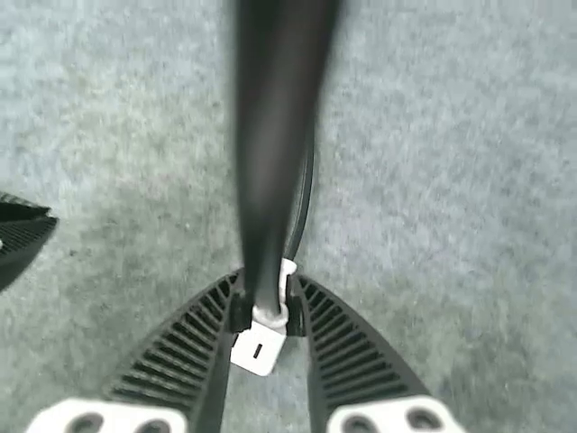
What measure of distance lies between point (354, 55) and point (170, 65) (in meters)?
0.13

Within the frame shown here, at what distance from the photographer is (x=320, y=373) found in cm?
8.9

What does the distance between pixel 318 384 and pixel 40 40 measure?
0.33 metres

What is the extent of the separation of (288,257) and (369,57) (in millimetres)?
153

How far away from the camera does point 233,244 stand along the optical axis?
22.9 cm

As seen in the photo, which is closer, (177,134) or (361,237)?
(361,237)

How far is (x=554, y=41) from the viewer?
0.926 feet

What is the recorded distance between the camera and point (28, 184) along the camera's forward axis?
24.7cm

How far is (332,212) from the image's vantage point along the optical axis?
23.6 centimetres

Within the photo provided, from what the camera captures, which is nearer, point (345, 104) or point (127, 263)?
point (127, 263)

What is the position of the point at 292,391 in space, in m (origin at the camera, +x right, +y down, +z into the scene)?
(-0.003, 0.085, 0.199)

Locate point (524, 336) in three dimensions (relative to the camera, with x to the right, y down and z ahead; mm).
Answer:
(115, 60, 207)

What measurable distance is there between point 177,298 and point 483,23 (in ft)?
0.91

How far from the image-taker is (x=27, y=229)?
6.90 inches

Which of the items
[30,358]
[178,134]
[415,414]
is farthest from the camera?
[178,134]

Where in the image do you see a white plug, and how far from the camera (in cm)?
(259, 347), 18.9 cm

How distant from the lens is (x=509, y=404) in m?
0.20

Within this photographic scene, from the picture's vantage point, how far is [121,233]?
23.3 cm
